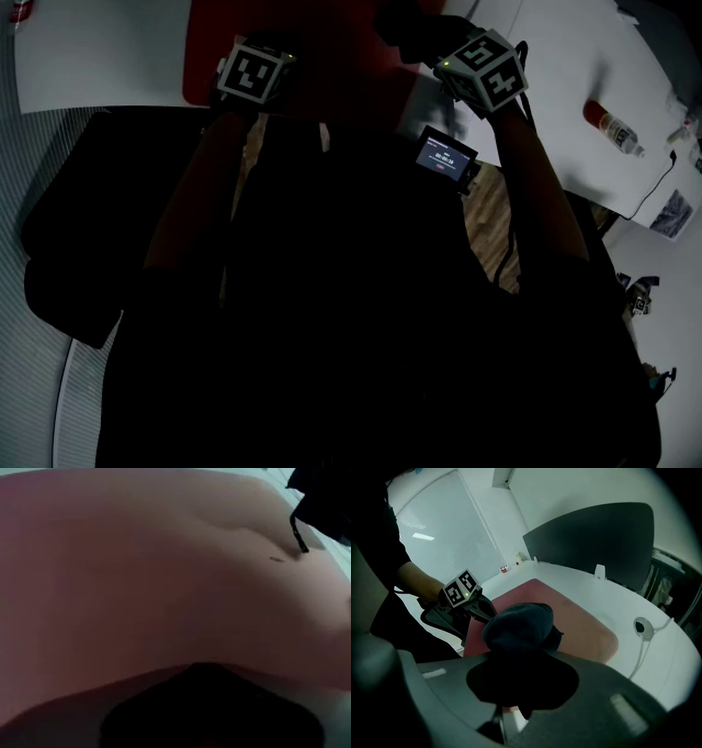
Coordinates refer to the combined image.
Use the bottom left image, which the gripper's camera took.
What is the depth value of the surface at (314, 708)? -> Close to 12.4 centimetres.
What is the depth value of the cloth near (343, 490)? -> Close to 10.5 centimetres.
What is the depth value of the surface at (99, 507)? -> Close to 15.0 centimetres.
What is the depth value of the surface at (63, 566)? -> Close to 12.1 centimetres.
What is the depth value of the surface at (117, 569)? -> Close to 12.9 centimetres.
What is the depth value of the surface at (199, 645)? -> Close to 11.9 centimetres.
